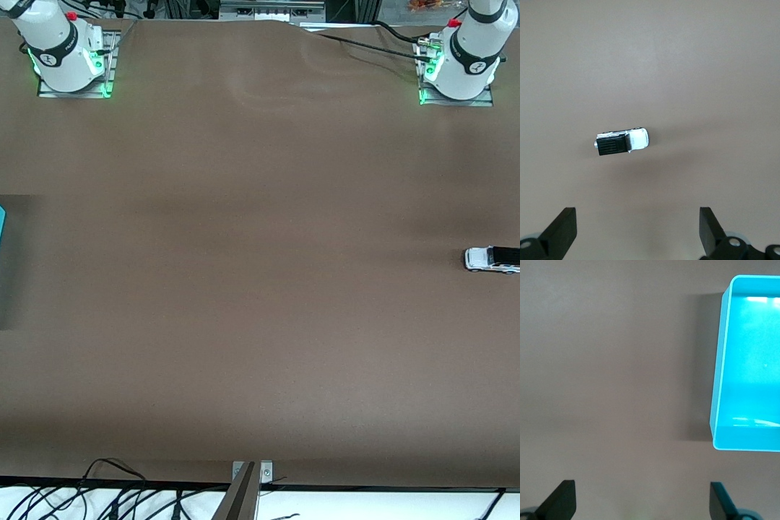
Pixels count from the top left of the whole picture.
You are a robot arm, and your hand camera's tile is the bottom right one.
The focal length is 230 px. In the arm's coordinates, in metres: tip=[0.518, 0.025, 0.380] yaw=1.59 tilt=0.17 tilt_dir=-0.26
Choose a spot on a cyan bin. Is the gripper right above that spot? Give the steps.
Cyan bin: at (718, 403)
Where the gripper would land: (660, 383)
Error right in the image ≈ 0.112 m
Error up in the image ≈ -0.019 m
Image right, in the arm's axes = (cos(yaw), sin(yaw)) = (cos(1.59), sin(1.59)) = (-0.019, 1.000)
Image up, in the arm's axes = (-sin(yaw), cos(yaw)) = (-1.000, -0.019)
Move = error right × image right + error up × image up = 0.112 × (-0.019, 1.000) + (-0.019) × (-1.000, -0.019) = (0.017, 0.112) m
New position = tip + move = (0.518, 0.025) + (0.017, 0.112) = (0.535, 0.137) m
Length of the move = √(0.017² + 0.112²) = 0.113 m
Lined up (within 0.02 m)? 0.113 ≥ 0.02, so no
